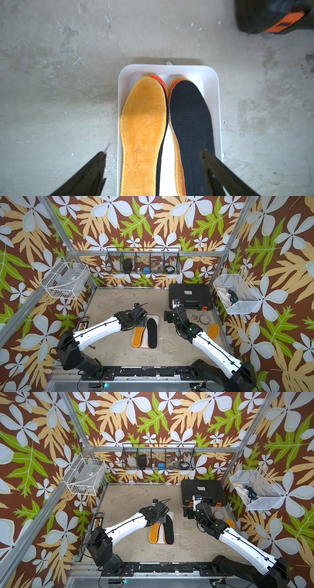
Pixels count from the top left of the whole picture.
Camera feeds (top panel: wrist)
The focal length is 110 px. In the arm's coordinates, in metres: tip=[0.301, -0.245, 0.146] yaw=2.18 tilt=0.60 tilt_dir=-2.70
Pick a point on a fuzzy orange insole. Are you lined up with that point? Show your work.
Fuzzy orange insole: pixel (142, 122)
Where the gripper would land if lowered straight down: (149, 134)
Error right in the picture ~ -0.011 m
Error up in the picture ~ 0.020 m
Picture right, in the arm's axes = (cos(yaw), sin(yaw)) = (cos(2.18), sin(2.18)) = (-0.572, 0.820)
Picture up, in the arm's axes = (-sin(yaw), cos(yaw)) = (-0.820, -0.572)
Move = error right * picture right + error up * picture up = -0.011 * (-0.572, 0.820) + 0.020 * (-0.820, -0.572) = (-0.010, -0.020) m
New position = tip + move = (0.301, -0.245) + (-0.010, -0.020) = (0.291, -0.265) m
Length of the move = sqrt((-0.010)**2 + (-0.020)**2) = 0.022 m
Lined up (within 0.02 m)? 0.022 >= 0.02, so no
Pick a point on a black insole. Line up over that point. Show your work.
Black insole: pixel (190, 118)
Where the gripper would land if lowered straight down: (149, 134)
Error right in the picture ~ 0.080 m
Error up in the picture ~ 0.024 m
Picture right, in the arm's axes = (cos(yaw), sin(yaw)) = (cos(2.18), sin(2.18)) = (-0.572, 0.820)
Picture up, in the arm's axes = (-sin(yaw), cos(yaw)) = (-0.820, -0.572)
Move = error right * picture right + error up * picture up = 0.080 * (-0.572, 0.820) + 0.024 * (-0.820, -0.572) = (-0.065, 0.052) m
New position = tip + move = (0.301, -0.245) + (-0.065, 0.052) = (0.236, -0.193) m
Length of the move = sqrt((-0.065)**2 + 0.052**2) = 0.083 m
Already lined up (within 0.02 m)? 0.083 >= 0.02, so no
